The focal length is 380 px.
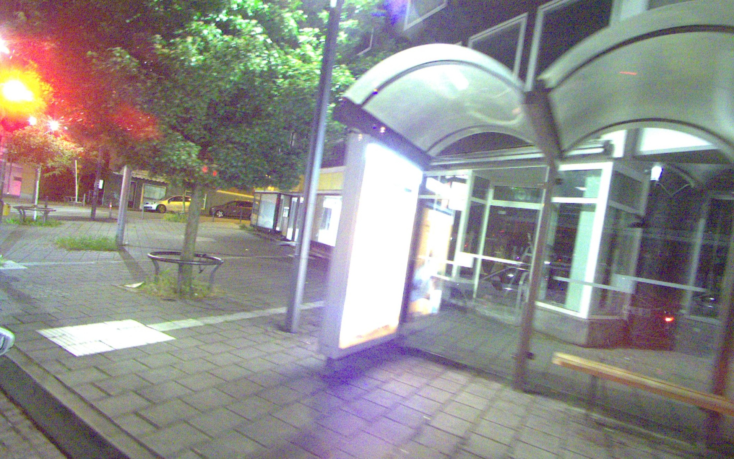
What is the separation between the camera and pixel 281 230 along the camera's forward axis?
19476mm

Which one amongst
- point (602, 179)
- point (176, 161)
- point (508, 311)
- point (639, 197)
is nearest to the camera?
point (176, 161)

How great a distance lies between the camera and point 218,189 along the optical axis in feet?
21.8

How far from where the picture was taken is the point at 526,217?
14109mm

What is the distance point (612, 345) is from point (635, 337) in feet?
1.72

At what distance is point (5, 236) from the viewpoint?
33.4ft

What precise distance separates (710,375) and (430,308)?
4333mm

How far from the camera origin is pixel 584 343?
243 inches

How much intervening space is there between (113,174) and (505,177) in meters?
33.9

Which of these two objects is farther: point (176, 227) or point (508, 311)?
point (176, 227)

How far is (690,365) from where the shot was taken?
19.2 ft

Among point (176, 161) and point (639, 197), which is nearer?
point (176, 161)

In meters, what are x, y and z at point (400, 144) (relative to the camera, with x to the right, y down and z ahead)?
(0.34, -0.97, 4.02)

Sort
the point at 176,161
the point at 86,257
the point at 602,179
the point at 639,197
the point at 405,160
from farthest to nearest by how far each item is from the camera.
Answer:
the point at 86,257 → the point at 639,197 → the point at 602,179 → the point at 176,161 → the point at 405,160

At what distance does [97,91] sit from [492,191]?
7850 millimetres

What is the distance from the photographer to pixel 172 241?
44.1 feet

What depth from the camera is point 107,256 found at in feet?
29.9

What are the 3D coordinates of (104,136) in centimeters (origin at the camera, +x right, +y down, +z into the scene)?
(-360, -135, 516)

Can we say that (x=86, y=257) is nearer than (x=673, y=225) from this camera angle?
No

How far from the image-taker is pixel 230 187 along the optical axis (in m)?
6.91

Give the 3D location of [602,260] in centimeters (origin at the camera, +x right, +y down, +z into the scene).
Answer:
(398, 33, 642)

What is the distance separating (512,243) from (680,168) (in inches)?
317

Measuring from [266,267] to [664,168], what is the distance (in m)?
9.02
